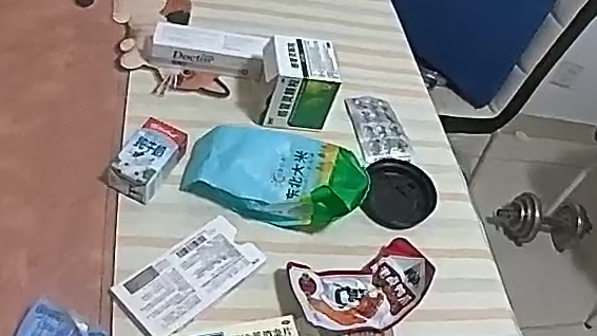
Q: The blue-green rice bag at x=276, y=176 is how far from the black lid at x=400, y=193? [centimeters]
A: 16.6 centimeters
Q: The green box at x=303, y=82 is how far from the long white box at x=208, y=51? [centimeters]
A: 15.8 centimeters
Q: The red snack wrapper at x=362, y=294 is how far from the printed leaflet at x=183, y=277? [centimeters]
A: 18.4 centimeters
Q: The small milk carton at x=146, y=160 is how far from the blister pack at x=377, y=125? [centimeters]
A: 31.7 centimeters
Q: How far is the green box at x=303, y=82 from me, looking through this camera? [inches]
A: 29.0 inches
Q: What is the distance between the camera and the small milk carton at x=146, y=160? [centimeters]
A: 66.8 centimeters
